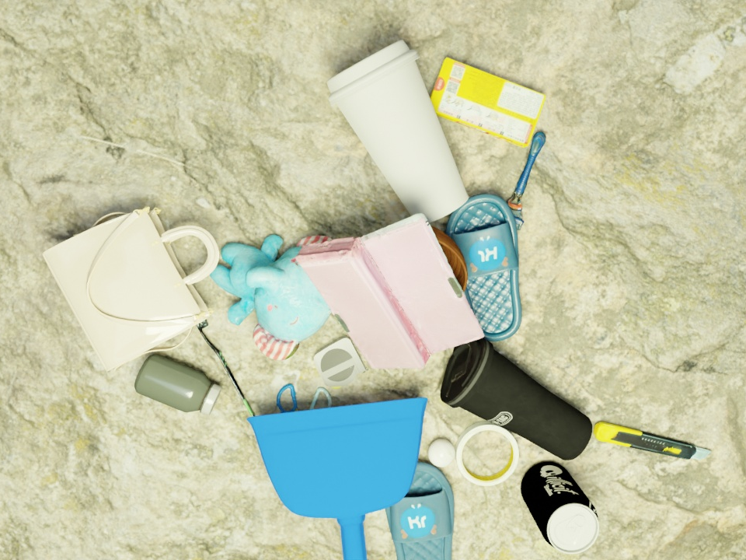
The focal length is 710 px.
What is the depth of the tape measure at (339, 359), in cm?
102.6
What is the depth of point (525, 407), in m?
0.96
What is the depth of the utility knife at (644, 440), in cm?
107.6
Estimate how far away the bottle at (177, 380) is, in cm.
99.2
